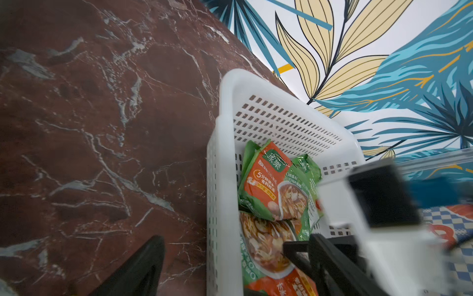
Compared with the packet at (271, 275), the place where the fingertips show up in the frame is higher.
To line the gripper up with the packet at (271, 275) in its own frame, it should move 0.041 metres to the right and 0.121 metres down.
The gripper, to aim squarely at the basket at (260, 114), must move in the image up.
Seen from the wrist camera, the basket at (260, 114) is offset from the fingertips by 0.032 metres to the right.
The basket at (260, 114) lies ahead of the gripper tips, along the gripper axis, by 0.155 metres.
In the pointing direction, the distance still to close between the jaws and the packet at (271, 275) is 0.045 metres.
